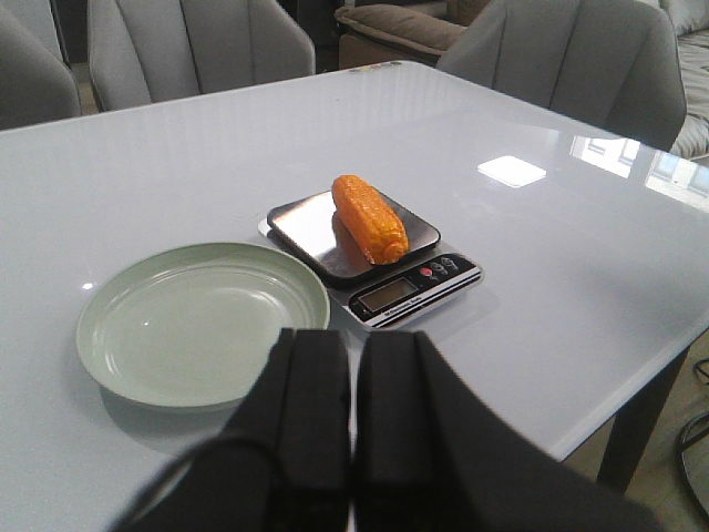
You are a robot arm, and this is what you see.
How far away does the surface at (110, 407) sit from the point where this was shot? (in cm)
39.9 centimeters
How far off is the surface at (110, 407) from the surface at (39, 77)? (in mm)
790 millimeters
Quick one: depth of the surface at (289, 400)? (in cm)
8.7 centimeters
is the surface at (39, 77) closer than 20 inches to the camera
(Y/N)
N
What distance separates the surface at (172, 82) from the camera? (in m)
1.187 meters
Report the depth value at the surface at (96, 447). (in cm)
37.2 centimeters
